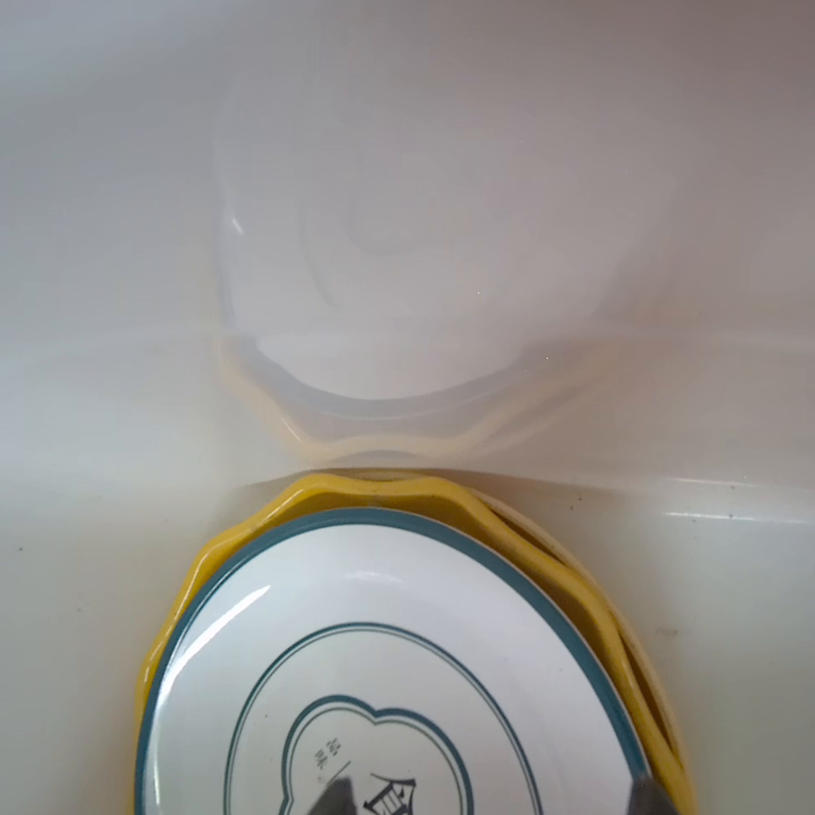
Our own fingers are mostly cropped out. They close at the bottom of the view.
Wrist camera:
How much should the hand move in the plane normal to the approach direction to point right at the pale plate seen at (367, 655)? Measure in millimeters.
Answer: Left 39 millimeters / down 40 millimeters
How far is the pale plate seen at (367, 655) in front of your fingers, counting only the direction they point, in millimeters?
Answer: Around 81 millimeters
